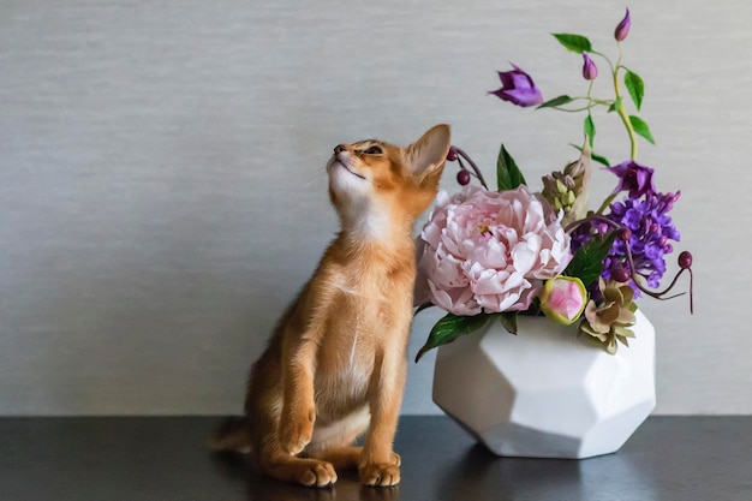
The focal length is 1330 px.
Could you work out the distance between the ginger kitten at pixel 345,327 and the white geometric vase at pixel 547,389? Answer in a sentence. distance from the ginger kitten at pixel 345,327 to the white geometric vase at pixel 547,389 is roughly 153 millimetres
What is the longest measurement of the white geometric vase at pixel 547,389? Answer in a sentence. Lengthwise, the white geometric vase at pixel 547,389 comes in at around 160 millimetres.
Do you know how wide the pink peony is? Answer in a sentence. Width-wise, the pink peony comes in at 106 millimetres.
distance from camera to the ginger kitten? Answer in a sentence. The depth of the ginger kitten is 920 millimetres.
